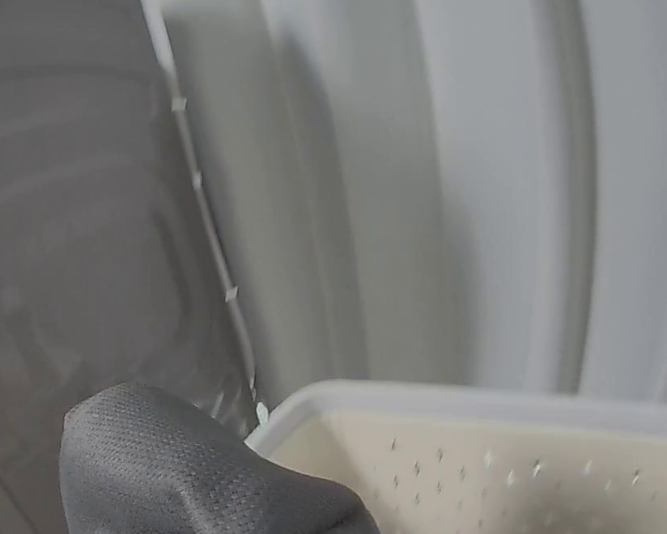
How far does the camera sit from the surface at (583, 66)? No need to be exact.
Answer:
0.47 m.
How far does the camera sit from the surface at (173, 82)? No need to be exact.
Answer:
0.47 m.
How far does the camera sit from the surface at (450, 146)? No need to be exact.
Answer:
0.59 m.
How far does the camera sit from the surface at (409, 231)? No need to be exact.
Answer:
0.61 m.
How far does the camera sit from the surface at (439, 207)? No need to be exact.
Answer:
0.63 m.
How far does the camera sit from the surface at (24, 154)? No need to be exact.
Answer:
0.29 m.
